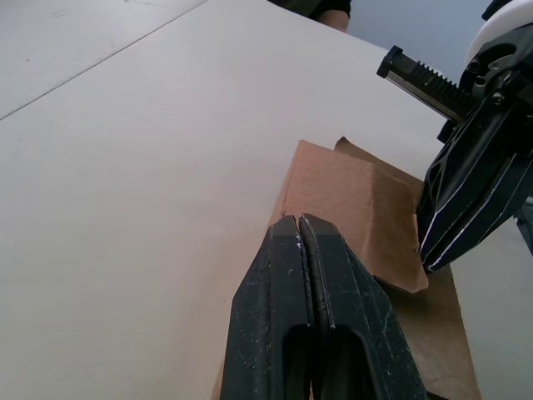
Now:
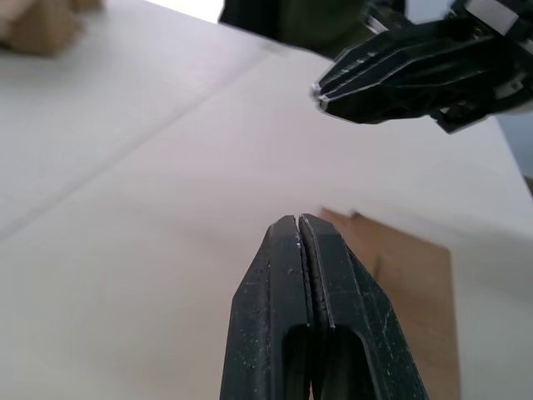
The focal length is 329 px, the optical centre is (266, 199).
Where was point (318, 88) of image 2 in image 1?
moved
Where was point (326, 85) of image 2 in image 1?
moved
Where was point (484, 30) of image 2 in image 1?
moved
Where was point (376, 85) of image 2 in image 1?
moved
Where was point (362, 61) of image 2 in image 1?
moved
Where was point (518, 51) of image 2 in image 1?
moved
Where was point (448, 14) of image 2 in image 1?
moved
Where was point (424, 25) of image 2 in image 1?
moved
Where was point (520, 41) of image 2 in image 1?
moved
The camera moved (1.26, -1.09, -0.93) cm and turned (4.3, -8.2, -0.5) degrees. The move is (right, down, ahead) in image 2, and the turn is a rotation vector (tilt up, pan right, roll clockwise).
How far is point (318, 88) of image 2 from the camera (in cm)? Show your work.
Same point in image 1: it moved, so can't triangulate
Depth ≈ 11.7 cm
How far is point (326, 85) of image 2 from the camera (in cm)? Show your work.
Same point in image 1: it moved, so can't triangulate
Depth ≈ 11.6 cm
